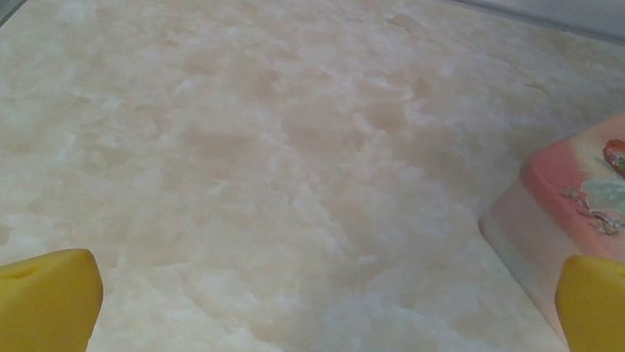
<question>Along the direction of approach, how far does the pink box at (617, 192) lie ahead of the tips?
(a) 16.5 centimetres
(b) 31.8 centimetres
(c) 61.2 centimetres</question>
<answer>a</answer>
<question>The gripper needs to line up with the pink box at (617, 192); what side-to-side move does that take?
(a) 18.0 centimetres to the right
(b) 18.0 centimetres to the left</question>
<answer>a</answer>
